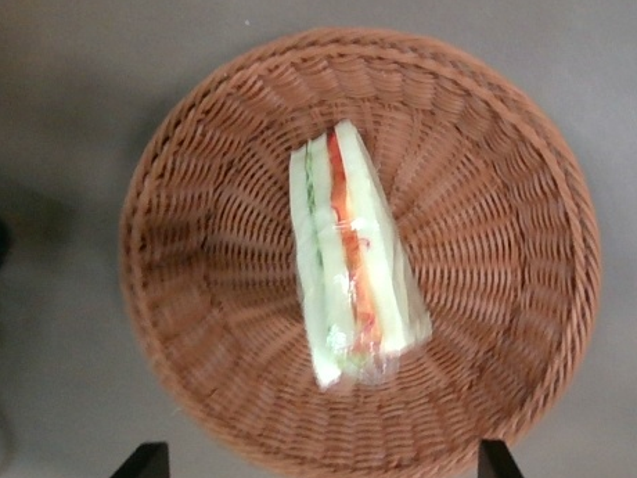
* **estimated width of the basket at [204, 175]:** 28.9 centimeters.
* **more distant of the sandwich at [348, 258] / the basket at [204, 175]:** The basket.
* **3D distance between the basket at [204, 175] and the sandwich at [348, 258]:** 13.1 centimeters.
